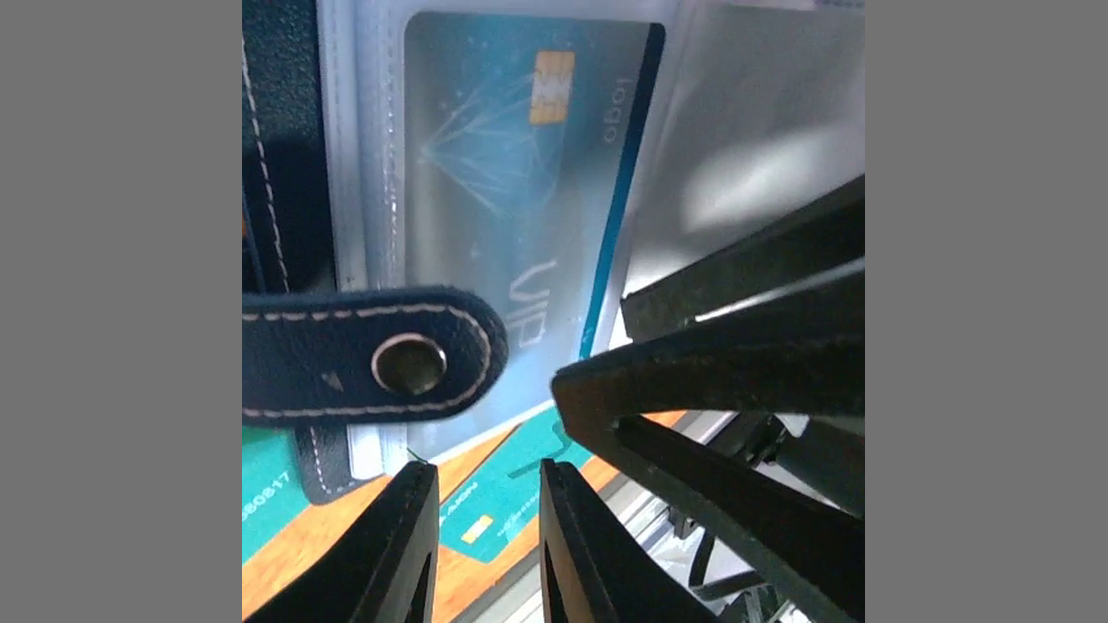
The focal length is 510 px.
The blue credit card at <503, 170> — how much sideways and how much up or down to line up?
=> 0 inches right, then 2 inches up
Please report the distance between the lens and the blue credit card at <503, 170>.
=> about 3 inches
